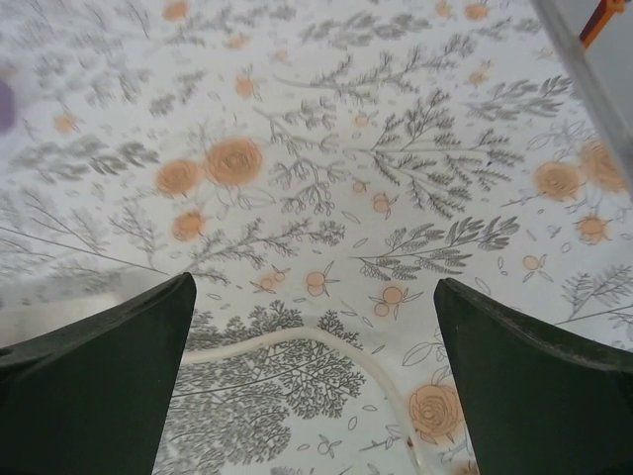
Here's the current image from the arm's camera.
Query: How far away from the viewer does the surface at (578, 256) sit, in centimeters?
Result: approx. 24.2 cm
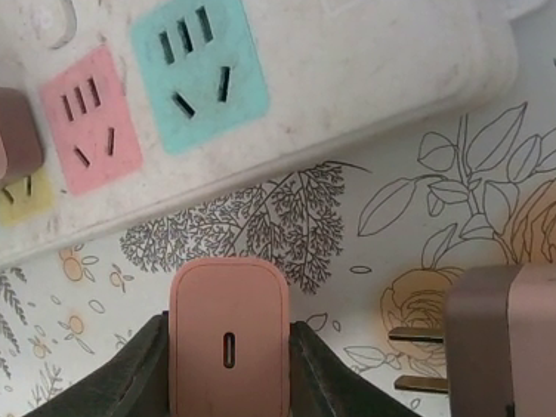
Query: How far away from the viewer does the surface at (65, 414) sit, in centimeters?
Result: approx. 8.1 cm
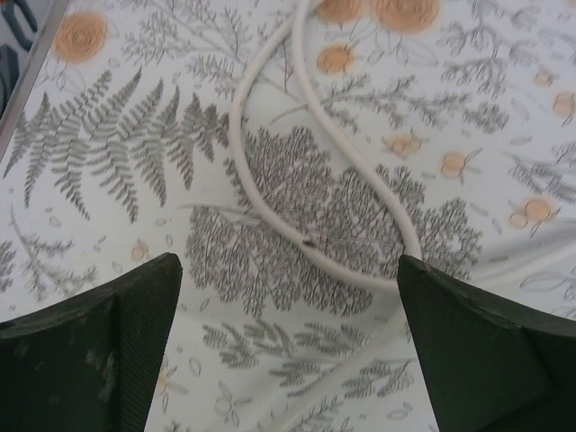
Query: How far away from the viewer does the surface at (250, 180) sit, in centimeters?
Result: approx. 20.3 cm
